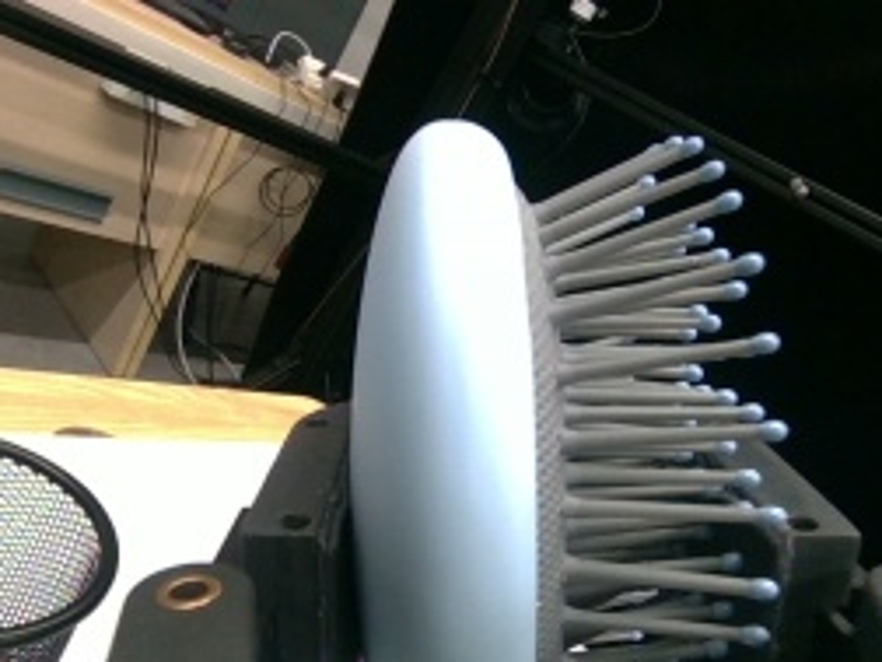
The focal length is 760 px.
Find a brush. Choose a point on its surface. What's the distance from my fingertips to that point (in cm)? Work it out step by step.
Where the fingertips would meet: at (499, 470), depth ≈ 11.4 cm
Brush: at (572, 548), depth ≈ 8.5 cm
Ahead = object depth - fingertip depth = 8.5 - 11.4 = -2.9 cm
Right of the fingertips ≈ 0.6 cm
Down from the fingertips ≈ 0.7 cm
Distance = √(ahead² + right² + down²) = √((-2.9)² + 0.6² + 0.7²) = 3.0 cm
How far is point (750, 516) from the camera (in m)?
0.08
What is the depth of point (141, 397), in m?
0.53
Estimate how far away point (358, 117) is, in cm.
133.7
